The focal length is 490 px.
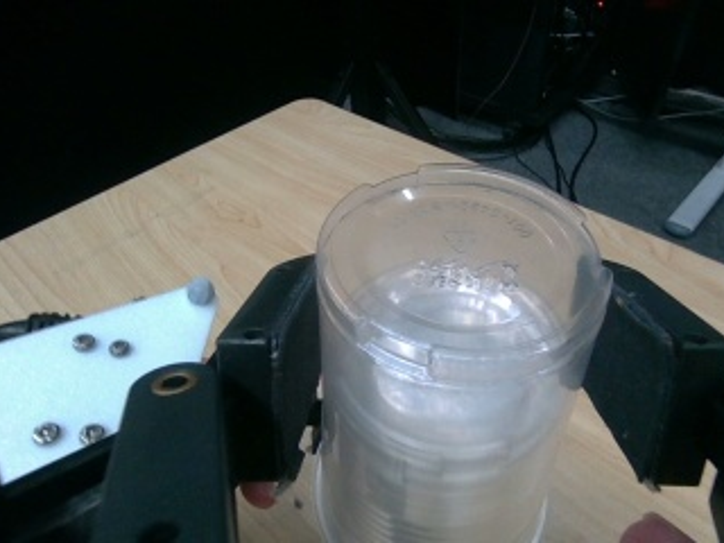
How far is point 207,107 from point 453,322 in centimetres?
117.4

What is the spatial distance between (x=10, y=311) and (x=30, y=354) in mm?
333

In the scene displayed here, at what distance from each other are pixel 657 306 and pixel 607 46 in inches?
77.34

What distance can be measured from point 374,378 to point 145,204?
44.1cm

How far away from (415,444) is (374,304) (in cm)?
2.5

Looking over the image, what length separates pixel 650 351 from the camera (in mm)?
72

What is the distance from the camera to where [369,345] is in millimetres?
77

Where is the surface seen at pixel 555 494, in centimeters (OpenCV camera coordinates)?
(10.1, 11.6, 24.8)

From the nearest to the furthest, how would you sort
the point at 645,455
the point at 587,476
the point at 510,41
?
the point at 645,455
the point at 587,476
the point at 510,41

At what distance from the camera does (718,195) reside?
4.236 feet

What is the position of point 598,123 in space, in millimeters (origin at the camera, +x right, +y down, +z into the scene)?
(828, -519, 1657)

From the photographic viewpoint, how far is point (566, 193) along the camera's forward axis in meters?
1.391

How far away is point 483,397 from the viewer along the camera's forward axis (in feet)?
0.245

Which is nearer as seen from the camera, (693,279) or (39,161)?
(693,279)

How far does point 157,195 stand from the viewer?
0.474 m

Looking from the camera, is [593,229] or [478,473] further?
[593,229]

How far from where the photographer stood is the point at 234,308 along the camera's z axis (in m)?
0.361

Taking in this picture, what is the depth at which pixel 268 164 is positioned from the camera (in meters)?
0.502

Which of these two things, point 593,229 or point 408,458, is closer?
point 408,458

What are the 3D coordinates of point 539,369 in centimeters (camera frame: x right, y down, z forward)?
(2.7, 1.5, 7.4)

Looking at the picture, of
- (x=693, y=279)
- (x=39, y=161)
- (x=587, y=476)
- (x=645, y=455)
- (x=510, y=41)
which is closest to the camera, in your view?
(x=645, y=455)

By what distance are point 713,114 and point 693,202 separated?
592 millimetres

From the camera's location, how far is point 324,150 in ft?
1.679
